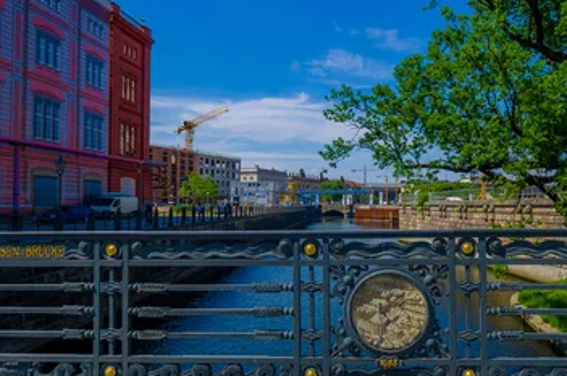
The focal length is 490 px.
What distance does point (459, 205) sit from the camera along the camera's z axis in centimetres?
3596

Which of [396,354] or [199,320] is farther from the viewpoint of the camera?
[199,320]

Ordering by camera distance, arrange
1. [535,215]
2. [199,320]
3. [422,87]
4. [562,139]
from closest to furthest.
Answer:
[562,139] < [422,87] < [199,320] < [535,215]

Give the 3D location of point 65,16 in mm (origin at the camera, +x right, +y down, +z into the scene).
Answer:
(-14054, -11303, 35194)

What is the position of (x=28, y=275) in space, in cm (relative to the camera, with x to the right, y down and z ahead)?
(-624, 219, 1338)

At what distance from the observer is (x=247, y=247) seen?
4.13 metres

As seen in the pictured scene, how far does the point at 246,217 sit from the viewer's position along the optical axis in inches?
1911

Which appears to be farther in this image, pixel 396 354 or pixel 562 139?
pixel 562 139

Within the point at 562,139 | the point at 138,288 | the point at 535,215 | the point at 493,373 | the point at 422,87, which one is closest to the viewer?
the point at 493,373

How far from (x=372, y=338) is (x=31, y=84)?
108 feet

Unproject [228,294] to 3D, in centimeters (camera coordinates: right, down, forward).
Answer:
(-237, 488, 2291)

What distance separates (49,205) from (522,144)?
31.5 meters

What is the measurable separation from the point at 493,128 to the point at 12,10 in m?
30.4

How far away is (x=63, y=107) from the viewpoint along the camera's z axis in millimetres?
35107

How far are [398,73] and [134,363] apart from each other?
7.35 meters

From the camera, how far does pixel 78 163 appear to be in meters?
36.5

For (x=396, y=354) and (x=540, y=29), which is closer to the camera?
(x=396, y=354)

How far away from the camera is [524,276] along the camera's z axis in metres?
20.5

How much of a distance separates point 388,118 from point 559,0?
4377mm

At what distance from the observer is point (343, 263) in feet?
12.3

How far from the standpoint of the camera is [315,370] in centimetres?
378

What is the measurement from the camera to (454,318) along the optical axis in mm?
3479

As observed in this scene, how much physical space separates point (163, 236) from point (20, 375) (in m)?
1.74
